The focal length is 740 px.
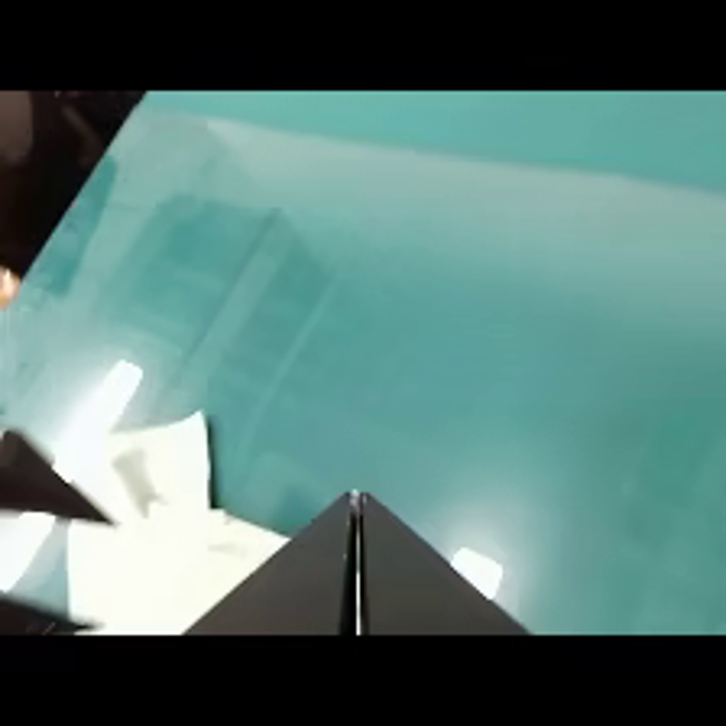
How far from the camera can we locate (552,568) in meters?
0.551

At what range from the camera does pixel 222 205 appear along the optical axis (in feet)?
2.844

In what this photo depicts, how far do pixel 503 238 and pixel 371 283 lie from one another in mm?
132

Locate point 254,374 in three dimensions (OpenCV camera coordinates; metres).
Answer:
(-0.061, -0.029, 0.748)

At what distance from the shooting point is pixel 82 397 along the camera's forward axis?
84.9cm

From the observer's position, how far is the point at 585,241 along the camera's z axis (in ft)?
2.104

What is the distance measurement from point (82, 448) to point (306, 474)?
11.20 inches

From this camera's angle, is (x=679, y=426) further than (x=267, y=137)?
No

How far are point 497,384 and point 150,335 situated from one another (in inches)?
15.93

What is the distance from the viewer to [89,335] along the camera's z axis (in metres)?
0.885

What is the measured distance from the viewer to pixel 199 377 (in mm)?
781

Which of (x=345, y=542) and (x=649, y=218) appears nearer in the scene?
(x=345, y=542)

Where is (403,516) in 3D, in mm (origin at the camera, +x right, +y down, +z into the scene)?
(73, 95, 619)

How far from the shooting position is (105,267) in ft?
3.020

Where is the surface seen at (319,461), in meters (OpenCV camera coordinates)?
(0.004, 0.053, 0.676)

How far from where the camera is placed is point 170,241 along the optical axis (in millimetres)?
884

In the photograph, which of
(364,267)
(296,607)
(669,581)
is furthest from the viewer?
(364,267)

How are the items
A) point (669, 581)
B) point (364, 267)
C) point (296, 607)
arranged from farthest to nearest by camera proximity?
point (364, 267), point (669, 581), point (296, 607)

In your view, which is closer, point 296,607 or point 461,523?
point 296,607

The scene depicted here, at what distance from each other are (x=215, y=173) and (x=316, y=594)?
846 mm

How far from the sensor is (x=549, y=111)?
708 mm

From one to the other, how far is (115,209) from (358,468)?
0.521 metres

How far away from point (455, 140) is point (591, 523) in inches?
16.08
